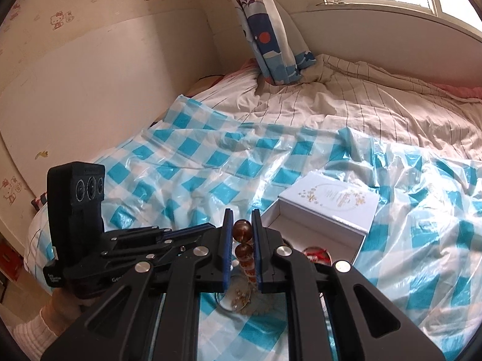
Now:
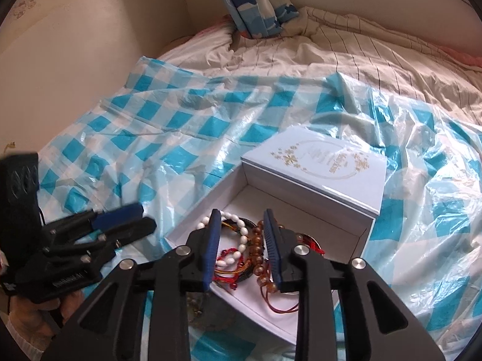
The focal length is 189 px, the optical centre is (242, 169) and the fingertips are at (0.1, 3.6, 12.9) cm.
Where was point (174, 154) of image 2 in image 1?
[220, 189]
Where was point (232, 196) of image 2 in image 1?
[269, 223]
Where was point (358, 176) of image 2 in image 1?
[357, 209]
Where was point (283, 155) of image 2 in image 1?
[307, 195]
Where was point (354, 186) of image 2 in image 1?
[353, 215]
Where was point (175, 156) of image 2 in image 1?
[221, 190]
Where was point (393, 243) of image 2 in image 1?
[380, 253]
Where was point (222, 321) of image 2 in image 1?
[264, 307]
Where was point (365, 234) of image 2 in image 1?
[359, 246]
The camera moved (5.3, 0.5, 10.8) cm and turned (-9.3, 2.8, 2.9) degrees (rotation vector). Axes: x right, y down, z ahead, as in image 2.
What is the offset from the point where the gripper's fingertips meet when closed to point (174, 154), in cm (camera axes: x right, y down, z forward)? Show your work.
Match in image 1: (220, 189)
Lens distortion: too large to triangulate
Depth ≈ 33.5 cm
Right of the camera ≈ -12.6 cm
Down from the camera ≈ -2.7 cm
Offset = (right, down, depth) - fingertips = (-12.6, -2.7, 33.5) - (0.1, 3.6, 12.9) = (-12.7, -6.3, 20.6) cm
Between the fingers? no
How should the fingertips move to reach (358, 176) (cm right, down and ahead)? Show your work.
Match in image 1: (357, 209)
Lens distortion: too large to triangulate
Depth ≈ 19.5 cm
Right of the camera ≈ 13.9 cm
Down from the camera ≈ 0.9 cm
Offset = (right, down, depth) - fingertips = (13.9, 0.9, 19.5) - (0.1, 3.6, 12.9) = (13.8, -2.7, 6.6) cm
Between the fingers? no
